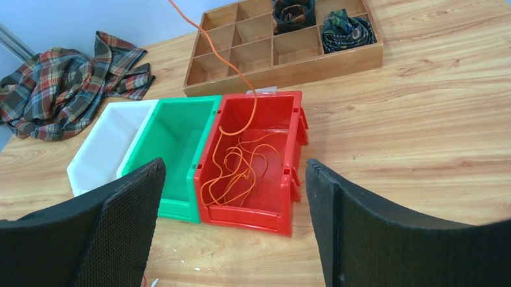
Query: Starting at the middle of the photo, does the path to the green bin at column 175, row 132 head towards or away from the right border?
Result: Away from
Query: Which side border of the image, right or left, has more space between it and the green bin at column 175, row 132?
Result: Right
